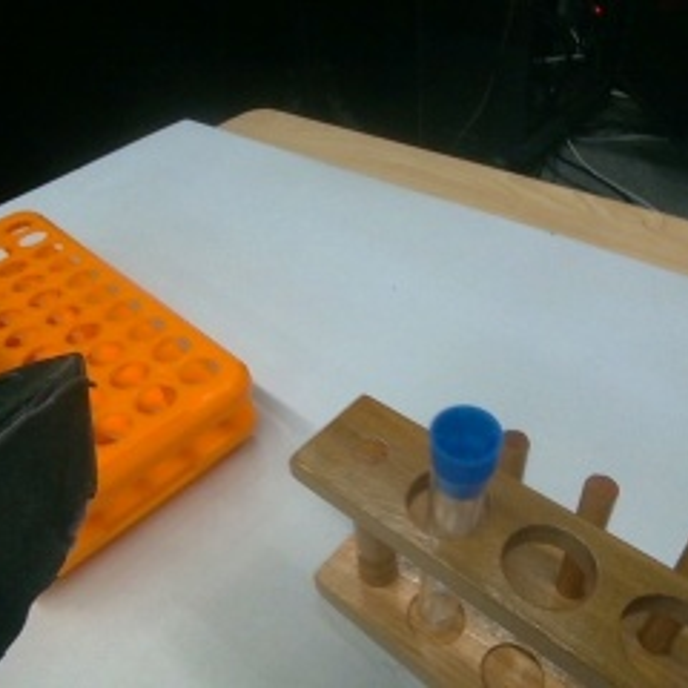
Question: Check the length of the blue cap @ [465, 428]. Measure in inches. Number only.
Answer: 0.8

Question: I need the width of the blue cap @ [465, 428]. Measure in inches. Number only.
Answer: 0.5

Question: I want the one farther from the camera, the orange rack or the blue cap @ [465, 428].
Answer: orange rack

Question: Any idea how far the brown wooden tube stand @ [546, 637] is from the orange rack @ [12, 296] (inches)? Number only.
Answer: 12.0

